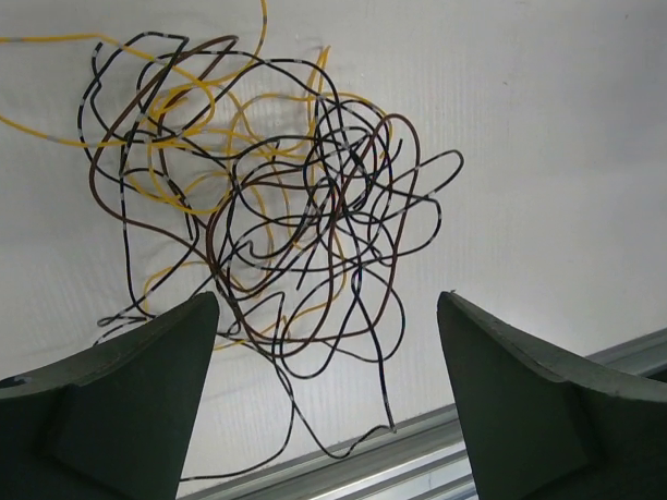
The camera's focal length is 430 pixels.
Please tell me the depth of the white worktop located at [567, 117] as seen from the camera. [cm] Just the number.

27.9

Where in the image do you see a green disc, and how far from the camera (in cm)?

No green disc in this image.

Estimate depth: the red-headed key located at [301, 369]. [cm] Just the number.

No red-headed key visible.

